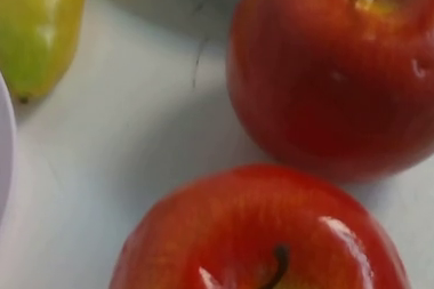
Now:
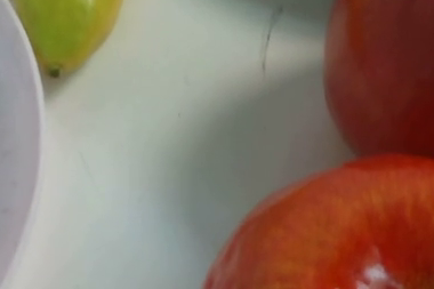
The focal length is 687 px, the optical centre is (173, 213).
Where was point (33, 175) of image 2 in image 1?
[10, 180]
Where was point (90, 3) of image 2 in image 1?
[49, 46]
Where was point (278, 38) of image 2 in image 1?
[205, 61]
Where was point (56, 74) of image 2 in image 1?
[25, 101]
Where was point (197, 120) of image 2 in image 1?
[140, 131]
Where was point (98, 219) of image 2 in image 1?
[64, 213]
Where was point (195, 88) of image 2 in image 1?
[139, 106]
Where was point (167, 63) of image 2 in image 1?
[116, 88]
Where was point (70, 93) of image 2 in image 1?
[40, 116]
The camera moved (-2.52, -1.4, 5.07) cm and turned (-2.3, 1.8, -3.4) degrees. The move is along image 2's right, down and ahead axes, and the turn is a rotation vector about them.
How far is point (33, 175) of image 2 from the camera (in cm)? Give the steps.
In image 1: (10, 180)
Lens distortion: small
Corrected for the turn = (10, 180) rotated by (2.3, -1.8, 3.4) degrees = (-10, 142)
Shift in x = -10 - 33 = -43 px
Pixels from centre = -10 - 173 = -183 px
Depth = (focal length × move right - pixels from centre × move ahead) / shift = (687 × (-2.52) - (-183) × 5.07) / (-43) = (-1731.24 - (-927.81)) / (-43) = -803.43 / (-43) = 18.7 cm
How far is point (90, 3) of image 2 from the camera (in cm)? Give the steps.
In image 1: (49, 46)
Lens distortion: small
Corrected for the turn = (49, 46) rotated by (2.3, -1.8, 3.4) degrees = (36, 8)
Shift in x = 36 - 90 = -54 px
Pixels from centre = 36 - 173 = -137 px
Depth = (focal length × move right - pixels from centre × move ahead) / shift = (687 × (-2.52) - (-137) × 5.07) / (-54) = (-1731.24 - (-694.59)) / (-54) = -1036.65 / (-54) = 19.2 cm
